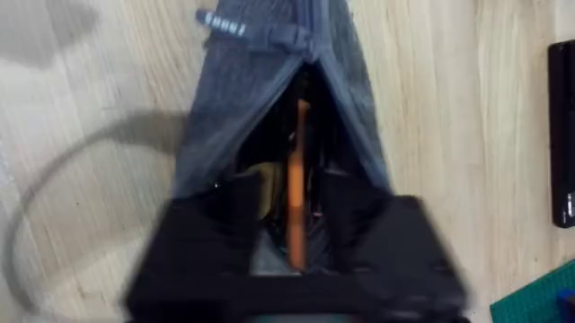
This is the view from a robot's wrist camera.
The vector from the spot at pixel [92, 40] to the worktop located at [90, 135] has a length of 6 cm.
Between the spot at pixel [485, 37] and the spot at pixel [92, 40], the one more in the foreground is the spot at pixel [92, 40].
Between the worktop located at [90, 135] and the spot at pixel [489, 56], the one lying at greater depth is the spot at pixel [489, 56].
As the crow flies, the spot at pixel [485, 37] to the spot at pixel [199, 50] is 25 cm.
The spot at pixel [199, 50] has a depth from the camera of 23 cm.
